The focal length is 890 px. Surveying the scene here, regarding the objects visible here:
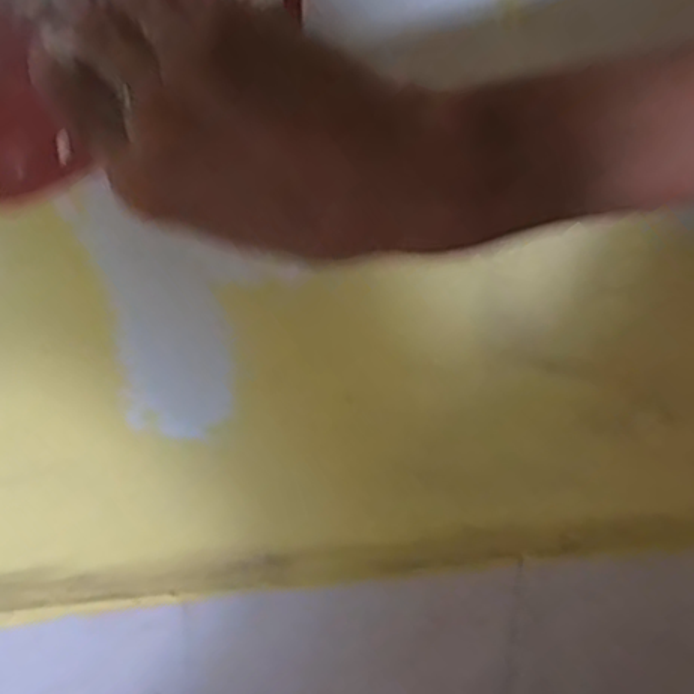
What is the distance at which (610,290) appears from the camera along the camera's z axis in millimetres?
493

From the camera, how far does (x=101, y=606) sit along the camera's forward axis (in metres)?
0.499

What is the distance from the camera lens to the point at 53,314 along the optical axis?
0.429 meters

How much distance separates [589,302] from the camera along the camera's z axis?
49.4 centimetres

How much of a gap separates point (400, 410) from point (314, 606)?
13.4cm

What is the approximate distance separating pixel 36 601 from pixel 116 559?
49 millimetres

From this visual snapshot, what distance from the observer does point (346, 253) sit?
0.959 feet

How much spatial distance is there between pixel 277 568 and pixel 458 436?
12.8 cm

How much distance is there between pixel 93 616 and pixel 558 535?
0.275m

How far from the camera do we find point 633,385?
51.9 cm

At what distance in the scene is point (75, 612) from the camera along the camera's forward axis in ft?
1.630

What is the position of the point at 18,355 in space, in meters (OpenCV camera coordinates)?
(-0.159, 0.004, 0.432)

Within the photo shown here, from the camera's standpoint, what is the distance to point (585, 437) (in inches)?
20.47

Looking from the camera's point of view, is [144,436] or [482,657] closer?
[144,436]

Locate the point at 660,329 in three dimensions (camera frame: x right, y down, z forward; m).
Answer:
(0.178, -0.010, 0.508)

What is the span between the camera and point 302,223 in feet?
0.943

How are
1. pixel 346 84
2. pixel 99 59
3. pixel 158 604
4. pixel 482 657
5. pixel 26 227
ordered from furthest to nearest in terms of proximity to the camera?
1. pixel 482 657
2. pixel 158 604
3. pixel 26 227
4. pixel 99 59
5. pixel 346 84

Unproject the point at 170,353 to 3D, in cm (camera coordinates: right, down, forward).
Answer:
(-8.9, 0.3, 45.0)

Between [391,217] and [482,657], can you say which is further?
[482,657]

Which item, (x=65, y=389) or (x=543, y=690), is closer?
(x=65, y=389)

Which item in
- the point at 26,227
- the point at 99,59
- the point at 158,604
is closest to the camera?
the point at 99,59

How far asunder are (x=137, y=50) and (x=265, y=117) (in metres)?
0.087

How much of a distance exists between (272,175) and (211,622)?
324 mm
